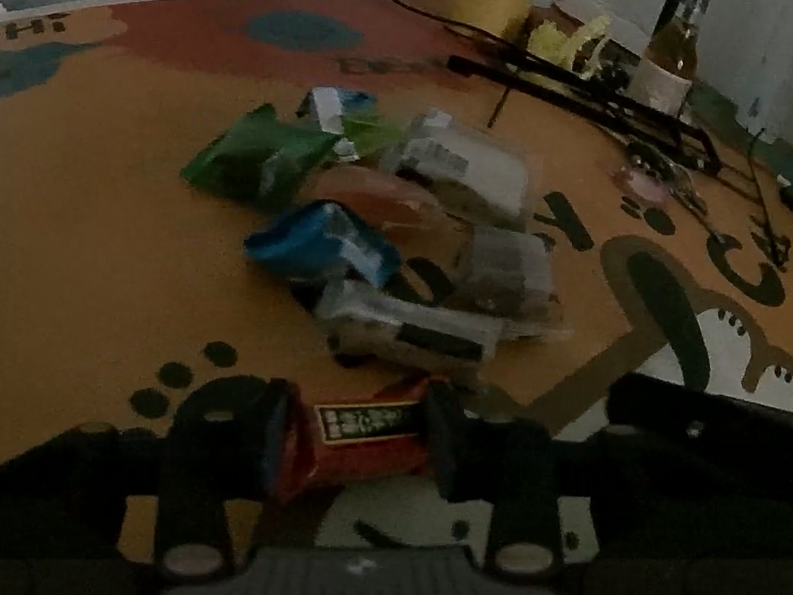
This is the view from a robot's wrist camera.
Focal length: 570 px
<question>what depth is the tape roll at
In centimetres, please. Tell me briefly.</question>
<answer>Roughly 47.1 centimeters from the viewpoint.</answer>
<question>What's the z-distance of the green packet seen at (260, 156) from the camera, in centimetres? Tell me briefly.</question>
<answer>23.4 centimeters.</answer>
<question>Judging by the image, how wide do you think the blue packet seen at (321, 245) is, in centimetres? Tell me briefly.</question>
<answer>Around 3.1 centimeters across.</answer>
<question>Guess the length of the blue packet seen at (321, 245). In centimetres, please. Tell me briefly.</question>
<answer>It's about 5.4 centimeters long.</answer>
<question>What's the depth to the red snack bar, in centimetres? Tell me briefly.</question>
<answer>12.9 centimeters.</answer>
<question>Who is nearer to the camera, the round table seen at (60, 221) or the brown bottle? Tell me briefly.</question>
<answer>The round table is nearer the lens.</answer>
